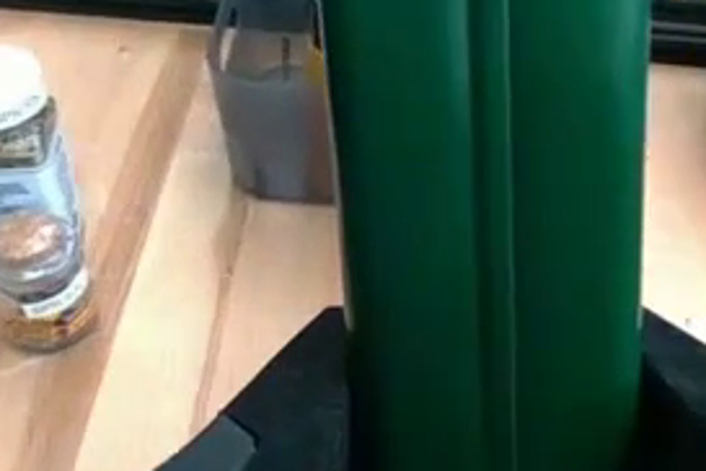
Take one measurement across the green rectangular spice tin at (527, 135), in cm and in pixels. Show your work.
Actual size ~ 2.9 cm
Edges: (337, 135), (645, 135)
Size in the image = 645 - 337 = 308 px
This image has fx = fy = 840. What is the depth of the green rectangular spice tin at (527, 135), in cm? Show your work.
Depth = focal length * actual size / size in the image = 840 * 2.9 / 308 = 7.9 cm
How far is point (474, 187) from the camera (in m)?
0.079
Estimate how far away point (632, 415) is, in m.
0.087
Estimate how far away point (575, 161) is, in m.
0.079
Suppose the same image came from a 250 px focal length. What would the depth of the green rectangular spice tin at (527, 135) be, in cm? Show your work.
Depth = focal length * actual size / size in the image = 250 * 2.9 / 308 = 2.4 cm
